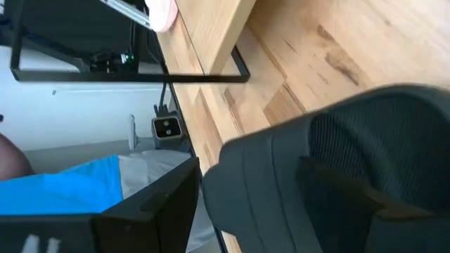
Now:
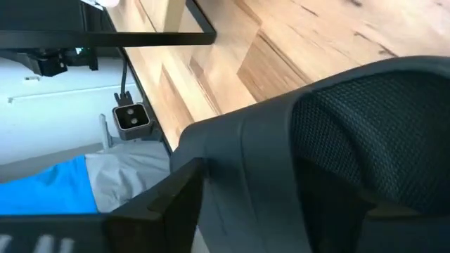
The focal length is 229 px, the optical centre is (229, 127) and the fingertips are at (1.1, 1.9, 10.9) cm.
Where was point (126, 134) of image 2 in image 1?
[160, 142]
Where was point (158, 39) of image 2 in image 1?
[204, 77]
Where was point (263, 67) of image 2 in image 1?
[284, 112]
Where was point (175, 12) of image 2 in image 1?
[221, 61]
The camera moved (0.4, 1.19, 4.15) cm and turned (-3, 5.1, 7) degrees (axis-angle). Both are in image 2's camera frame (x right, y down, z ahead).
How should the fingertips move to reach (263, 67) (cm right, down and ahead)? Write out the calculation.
Match in image 1: (284, 112)
Lens distortion: small
Without the rotation = (284, 112) rotated by (3, -5.1, -7) degrees = (260, 95)
Shift in y = 95 - 67 = 28 px
Pixels from centre = 95 - 127 = -32 px
Depth = (focal length * move down - pixels from centre * move ahead) / shift = (229 * 1.19 - (-32) * 4.15) / 28 = (272.51 - (-132.8)) / 28 = 405.31 / 28 = 14.5 cm
Right of the camera = (x - centre x) * depth / focal length = (263 - 229) * 14.5 / 229 = 2.2 cm
Down from the camera = (y - centre y) * depth / focal length = (67 - 127) * 14.5 / 229 = -3.8 cm
From the fingertips = (right, down, depth) - fingertips = (2.2, -3.8, 14.5) - (1.1, 1.9, 10.9) = (1.1, -5.7, 3.6) cm
Between the fingers? no
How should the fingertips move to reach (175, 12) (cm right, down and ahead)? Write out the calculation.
Match in image 1: (221, 61)
Lens distortion: small
Without the rotation = (221, 61) rotated by (3, -5.1, -7) degrees = (191, 50)
Shift in y = 50 - 12 = 38 px
Pixels from centre = 50 - 127 = -77 px
Depth = (focal length * move down - pixels from centre * move ahead) / shift = (229 * 1.19 - (-77) * 4.15) / 38 = (272.51 - (-319.55)) / 38 = 592.06 / 38 = 15.6 cm
Right of the camera = (x - centre x) * depth / focal length = (175 - 229) * 15.6 / 229 = -3.7 cm
Down from the camera = (y - centre y) * depth / focal length = (12 - 127) * 15.6 / 229 = -7.8 cm
From the fingertips = (right, down, depth) - fingertips = (-3.7, -7.8, 15.6) - (1.1, 1.9, 10.9) = (-4.8, -9.7, 4.7) cm
Between the fingers? no
